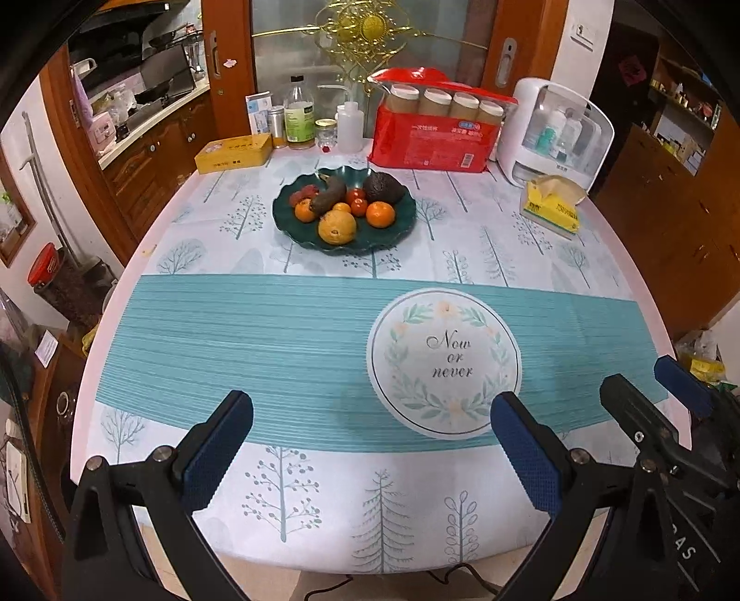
With x increasing toward the image's left edge, which of the white dispenser or the dark avocado has the smaller x?
the white dispenser

With zero at the image's left edge, would a horizontal ruler reading at the yellow tissue pack exceed one at the large yellow-orange fruit seen at (337, 227)?
yes

If the brown elongated fruit seen at (329, 195) and the white dispenser were packed in a box in reverse order from how the photo shows them, which side would the brown elongated fruit seen at (329, 195) be on, right or left?
right

Would denying that the dark avocado is to the right of the yellow tissue pack be a mistake?
no

